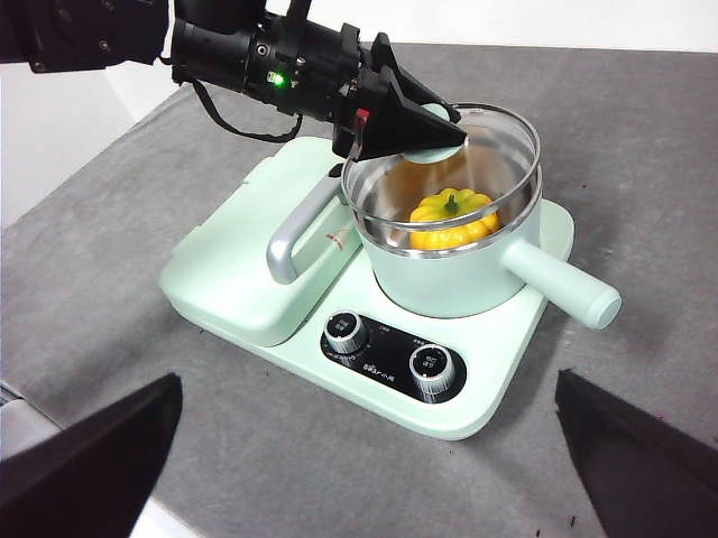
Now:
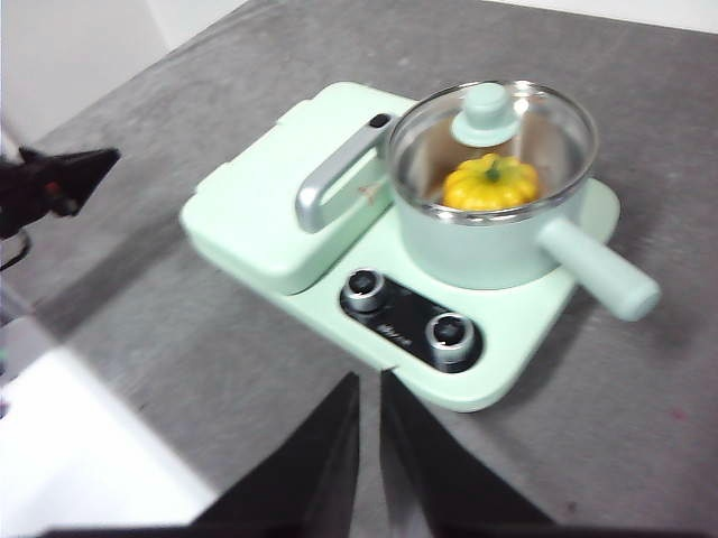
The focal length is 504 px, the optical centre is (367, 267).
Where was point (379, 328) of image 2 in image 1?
[363, 368]
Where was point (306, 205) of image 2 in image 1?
[278, 257]
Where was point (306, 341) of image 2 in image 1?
[295, 390]
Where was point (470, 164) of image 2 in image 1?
[429, 200]
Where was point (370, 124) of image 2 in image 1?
[330, 175]
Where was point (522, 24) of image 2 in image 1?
[465, 61]
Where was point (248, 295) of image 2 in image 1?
[233, 351]
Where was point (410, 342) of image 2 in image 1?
[392, 378]
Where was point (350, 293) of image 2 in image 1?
[331, 337]
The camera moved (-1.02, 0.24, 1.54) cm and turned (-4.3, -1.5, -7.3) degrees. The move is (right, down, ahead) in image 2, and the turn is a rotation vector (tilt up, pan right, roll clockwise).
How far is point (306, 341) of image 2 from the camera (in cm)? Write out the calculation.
Same point in image 1: (295, 390)
Lens distortion: small
Corrected for the turn = (295, 390) rotated by (4.3, 1.5, 7.3) degrees = (297, 341)
Shift in x = 297 − 306 = -9 px, too small to triangulate
Estimated depth ≈ 47.9 cm
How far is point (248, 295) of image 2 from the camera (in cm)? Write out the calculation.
Same point in image 1: (233, 351)
Lens distortion: small
Corrected for the turn = (233, 351) rotated by (4.3, 1.5, 7.3) degrees = (241, 296)
Shift in x = 241 − 248 = -7 px, too small to triangulate
Estimated depth ≈ 52.7 cm
